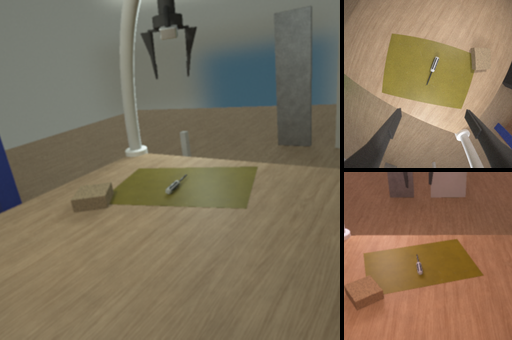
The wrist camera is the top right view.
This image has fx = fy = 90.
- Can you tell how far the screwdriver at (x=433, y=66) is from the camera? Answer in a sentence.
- Seen from the camera, the screwdriver at (x=433, y=66) lies at a depth of 0.366m.
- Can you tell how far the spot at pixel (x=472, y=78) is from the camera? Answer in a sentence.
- Seen from the camera, the spot at pixel (x=472, y=78) lies at a depth of 0.407m.
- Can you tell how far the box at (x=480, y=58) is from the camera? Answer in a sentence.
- Seen from the camera, the box at (x=480, y=58) lies at a depth of 0.348m.
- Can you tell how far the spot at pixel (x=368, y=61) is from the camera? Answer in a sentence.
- Seen from the camera, the spot at pixel (x=368, y=61) lies at a depth of 0.361m.
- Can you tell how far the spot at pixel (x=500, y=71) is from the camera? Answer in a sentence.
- Seen from the camera, the spot at pixel (x=500, y=71) lies at a depth of 0.405m.
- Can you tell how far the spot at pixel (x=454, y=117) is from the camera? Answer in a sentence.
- Seen from the camera, the spot at pixel (x=454, y=117) lies at a depth of 0.456m.
